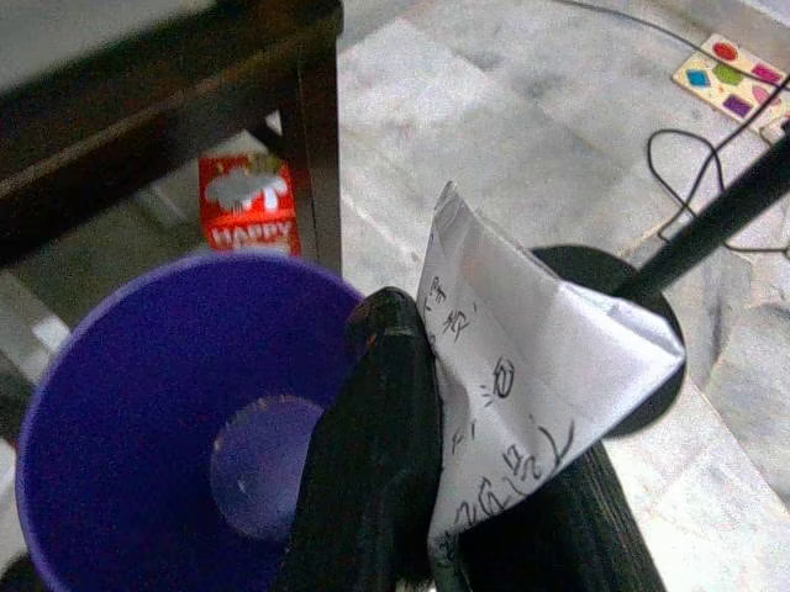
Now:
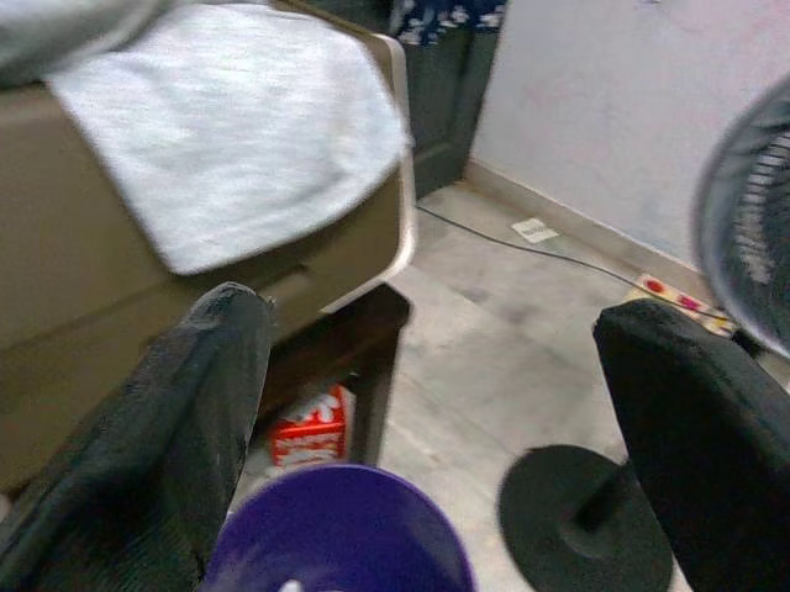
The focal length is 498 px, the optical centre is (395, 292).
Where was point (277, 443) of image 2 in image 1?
[214, 234]
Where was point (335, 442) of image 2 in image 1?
[285, 235]
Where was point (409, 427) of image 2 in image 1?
[385, 221]
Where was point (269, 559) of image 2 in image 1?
[183, 366]
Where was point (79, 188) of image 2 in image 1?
out of view
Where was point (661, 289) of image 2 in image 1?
[733, 55]
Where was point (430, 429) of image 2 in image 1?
[411, 224]
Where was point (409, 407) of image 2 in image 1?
[387, 197]
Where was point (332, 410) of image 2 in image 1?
[279, 194]
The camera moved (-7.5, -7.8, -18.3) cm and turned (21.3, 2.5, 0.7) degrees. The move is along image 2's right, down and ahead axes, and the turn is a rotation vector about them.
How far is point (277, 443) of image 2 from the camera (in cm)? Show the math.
Same point in image 1: (214, 234)
Lens distortion: small
Without the rotation = (214, 234) rotated by (-21.3, -2.5, -0.7) degrees = (184, 425)
Parallax in x = 184 − 277 = -93 px
Pixels from centre = 184 − 395 = -211 px
Depth = (focal length × move right − pixels from centre × move ahead) ÷ parallax = (498 × (-7.5) − (-211) × (-18.3)) ÷ (-93) = (-3735 − 3861.3) ÷ (-93) = -7596.3 ÷ (-93) = 81.7 cm
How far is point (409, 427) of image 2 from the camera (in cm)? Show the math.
Same point in image 1: (385, 221)
Lens distortion: small
Without the rotation = (385, 221) rotated by (-21.3, -2.5, -0.7) degrees = (363, 409)
Parallax in x = 363 − 409 = -46 px
Pixels from centre = 363 − 395 = -32 px
Depth = (focal length × move right − pixels from centre × move ahead) ÷ parallax = (498 × (-7.5) − (-32) × (-18.3)) ÷ (-46) = (-3735 − 585.6) ÷ (-46) = -4320.6 ÷ (-46) = 93.9 cm
